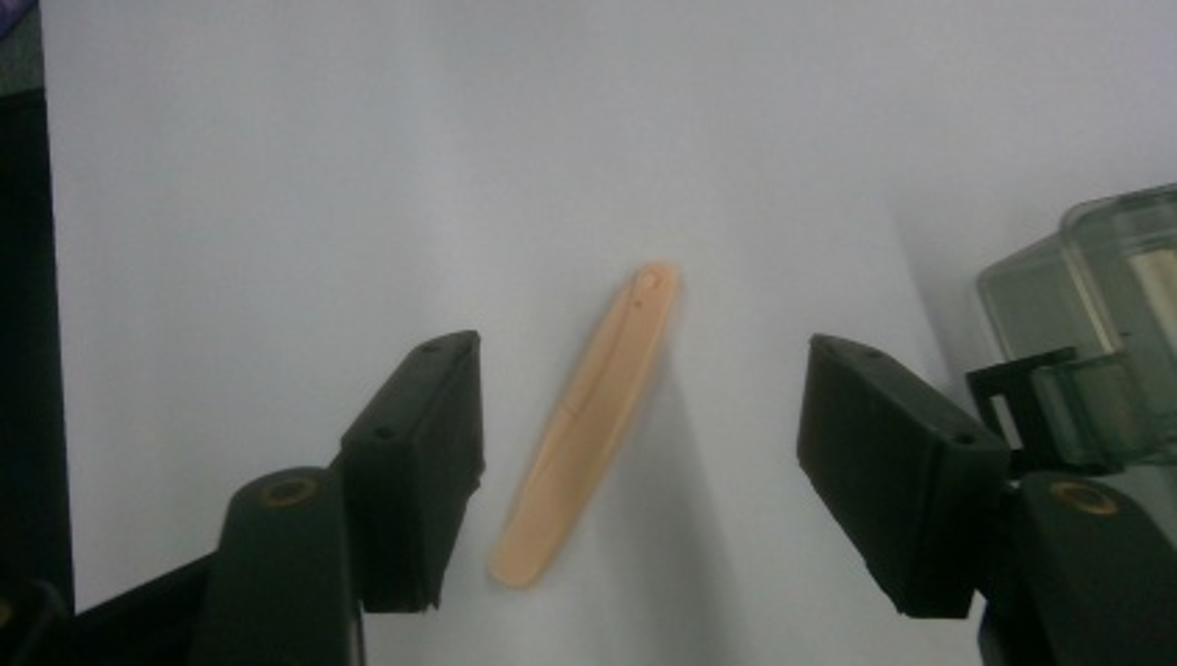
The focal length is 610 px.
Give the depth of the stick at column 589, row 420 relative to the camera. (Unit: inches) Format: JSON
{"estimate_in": 5.3}
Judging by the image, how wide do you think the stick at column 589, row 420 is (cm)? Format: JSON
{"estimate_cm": 1.6}
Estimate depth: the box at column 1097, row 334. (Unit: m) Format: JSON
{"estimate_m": 0.121}
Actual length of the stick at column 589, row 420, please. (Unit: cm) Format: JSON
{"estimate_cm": 8.2}
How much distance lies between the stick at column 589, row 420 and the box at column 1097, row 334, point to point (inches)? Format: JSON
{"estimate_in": 4.1}
